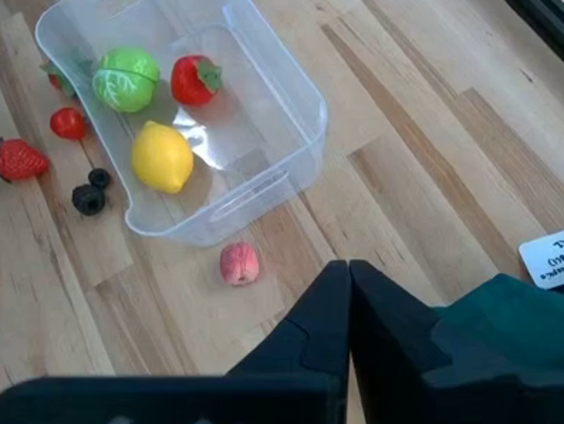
Q1. If you stretched a string from the spot at pixel (145, 353) straight to the red strawberry located at (193, 81), how long would it be (inches)?
A1. approx. 8.3 inches

Q2. So how far is the green ball located at (124, 81) from the yellow lemon located at (161, 157) (inches)?
A2. approx. 3.0 inches

Q3. Say the depth of the yellow lemon located at (161, 157). Measure in inches.
A3. approx. 13.5 inches

Q4. Compared with the red strawberry located at (193, 81), is the spot at pixel (218, 413) closer to the camera? Yes or no?
A4. yes

Q5. How far away does the green ball located at (124, 81) sit from the point where this was shot (inches)?
A5. approx. 14.5 inches

Q6. Along the viewing direction, how far away is the spot at pixel (240, 323) (inches)?
A6. approx. 13.1 inches

Q7. What distance separates the spot at pixel (282, 133) from the camera (inches)?
A7. approx. 14.7 inches

Q8. Give me the range from the camera to the spot at pixel (20, 246). Measure in inches.
A8. approx. 14.9 inches

